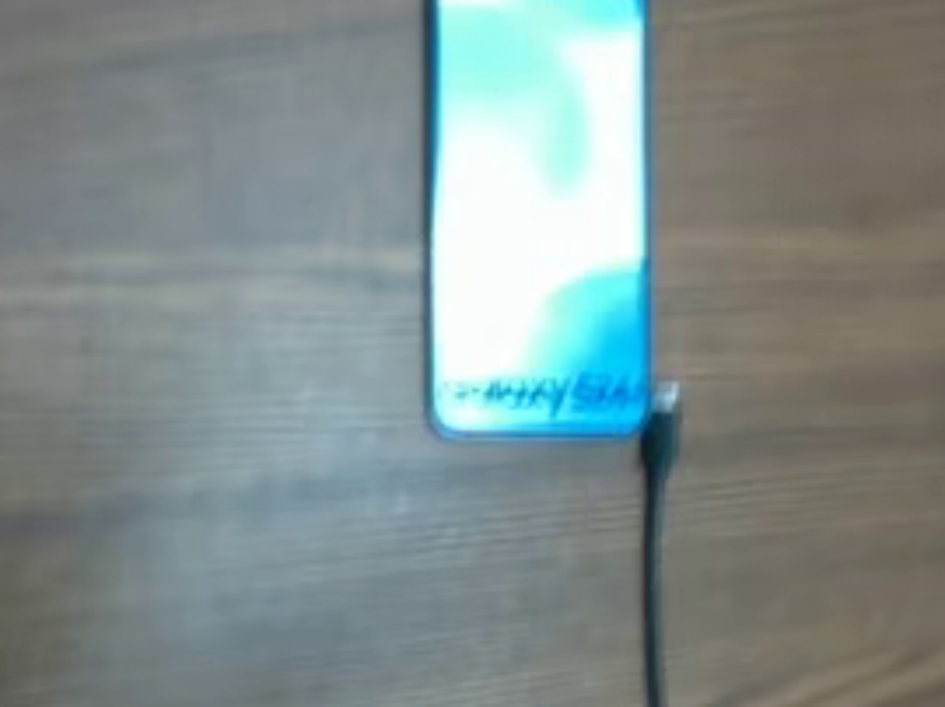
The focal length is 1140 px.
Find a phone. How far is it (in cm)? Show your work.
Pixel: (540, 211)
Edges: (432, 190), (645, 190)
Apparent size = 645 - 432 = 213 px
Real size: about 7.4 cm
Distance = focal length * real size / apparent size = 1140 * 7.4 / 213 = 39.6 cm
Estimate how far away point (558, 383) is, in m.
0.377
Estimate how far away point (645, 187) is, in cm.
39.0
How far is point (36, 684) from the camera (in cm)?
33.1
